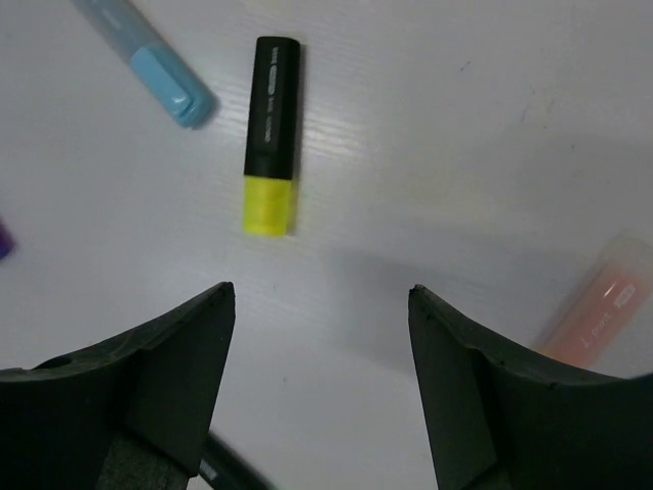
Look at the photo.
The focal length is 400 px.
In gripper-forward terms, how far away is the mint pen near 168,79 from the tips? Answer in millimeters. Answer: About 124 millimeters, forward only.
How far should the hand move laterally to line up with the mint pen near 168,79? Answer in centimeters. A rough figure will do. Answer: Around 9 centimeters to the left.
